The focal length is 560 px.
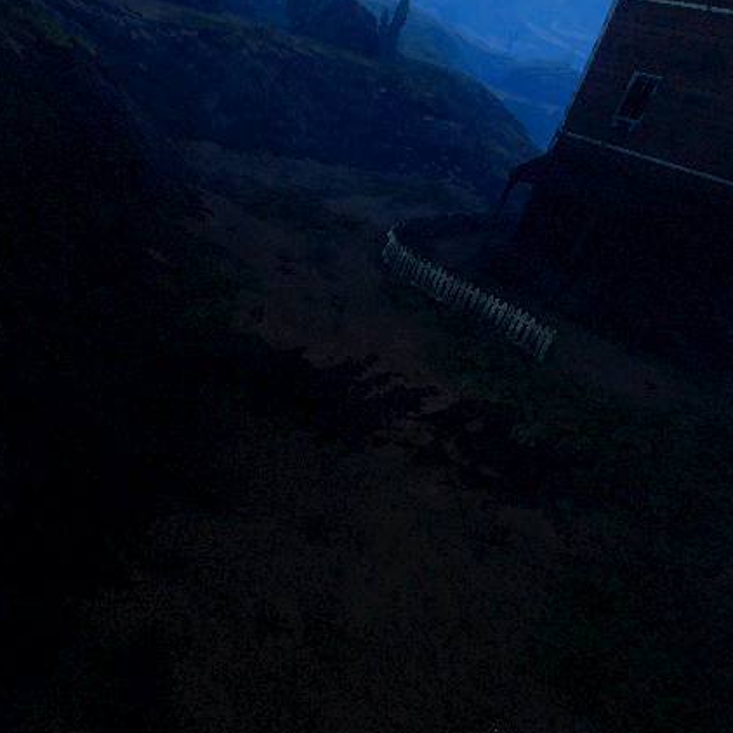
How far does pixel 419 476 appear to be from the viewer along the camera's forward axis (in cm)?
1324

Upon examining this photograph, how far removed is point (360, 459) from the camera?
13224 millimetres

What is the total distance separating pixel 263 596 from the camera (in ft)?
31.8

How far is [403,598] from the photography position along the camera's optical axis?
34.8ft

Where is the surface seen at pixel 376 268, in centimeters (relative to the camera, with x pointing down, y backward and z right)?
(-345, -2024, 23)

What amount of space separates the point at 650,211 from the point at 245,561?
15881 millimetres

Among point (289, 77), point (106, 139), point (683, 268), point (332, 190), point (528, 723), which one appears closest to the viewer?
point (528, 723)

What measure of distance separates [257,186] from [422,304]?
1132 cm

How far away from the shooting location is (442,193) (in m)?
33.9

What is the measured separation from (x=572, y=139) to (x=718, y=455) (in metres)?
11.7

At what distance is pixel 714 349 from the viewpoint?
20169mm

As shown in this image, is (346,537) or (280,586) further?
(346,537)

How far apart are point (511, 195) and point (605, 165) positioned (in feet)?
57.1

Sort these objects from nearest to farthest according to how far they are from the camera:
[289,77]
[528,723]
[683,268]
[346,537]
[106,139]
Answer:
[528,723], [346,537], [106,139], [683,268], [289,77]

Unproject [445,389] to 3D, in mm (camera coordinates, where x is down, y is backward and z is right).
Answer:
(645, -14829, 1970)

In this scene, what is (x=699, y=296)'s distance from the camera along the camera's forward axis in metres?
19.8

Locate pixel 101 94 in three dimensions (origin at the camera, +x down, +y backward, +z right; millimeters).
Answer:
(-8526, -17036, -8369)

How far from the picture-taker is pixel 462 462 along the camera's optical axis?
13.9 m

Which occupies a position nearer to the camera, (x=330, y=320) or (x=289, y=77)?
(x=330, y=320)

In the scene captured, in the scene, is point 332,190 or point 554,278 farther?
point 332,190

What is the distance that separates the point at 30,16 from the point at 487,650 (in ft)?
69.0

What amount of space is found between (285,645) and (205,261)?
1112 cm

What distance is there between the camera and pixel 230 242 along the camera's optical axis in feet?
59.3
